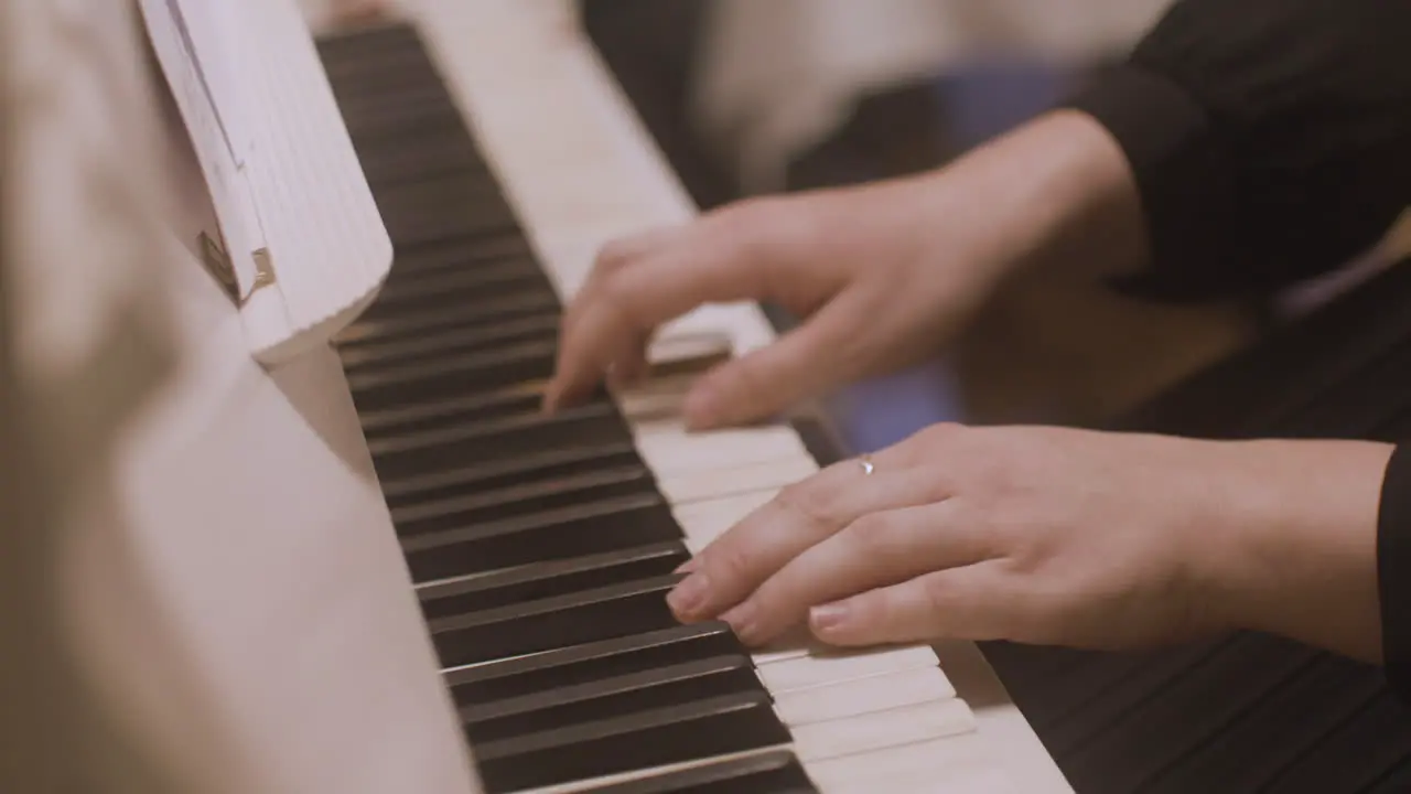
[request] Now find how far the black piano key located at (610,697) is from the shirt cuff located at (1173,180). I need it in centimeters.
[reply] About 31.1 cm
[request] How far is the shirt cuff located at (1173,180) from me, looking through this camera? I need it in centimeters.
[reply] About 74.5 cm
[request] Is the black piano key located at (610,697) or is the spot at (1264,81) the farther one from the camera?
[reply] The spot at (1264,81)
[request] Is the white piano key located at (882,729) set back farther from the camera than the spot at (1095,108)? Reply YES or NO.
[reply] NO
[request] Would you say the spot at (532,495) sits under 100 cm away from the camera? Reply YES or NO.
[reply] YES
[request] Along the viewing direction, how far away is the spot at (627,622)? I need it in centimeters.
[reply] About 58.7 cm
